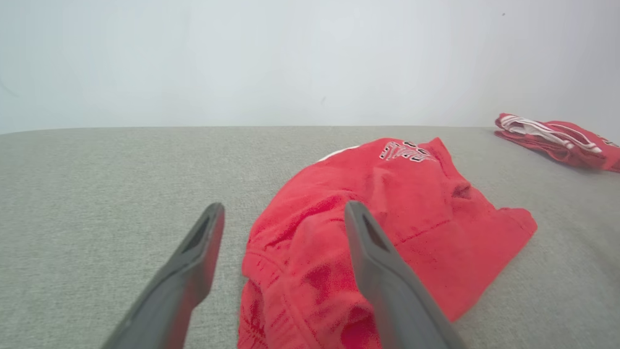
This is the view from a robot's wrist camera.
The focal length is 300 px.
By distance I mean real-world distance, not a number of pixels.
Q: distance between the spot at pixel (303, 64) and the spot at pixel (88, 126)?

about 43.2 cm

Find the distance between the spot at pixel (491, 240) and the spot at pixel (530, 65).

about 69.9 cm

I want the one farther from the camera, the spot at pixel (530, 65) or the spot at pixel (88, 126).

the spot at pixel (530, 65)

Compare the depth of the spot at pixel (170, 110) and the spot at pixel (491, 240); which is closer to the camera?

the spot at pixel (491, 240)

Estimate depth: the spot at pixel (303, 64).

about 61.2 cm

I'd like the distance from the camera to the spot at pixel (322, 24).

about 59.0 cm

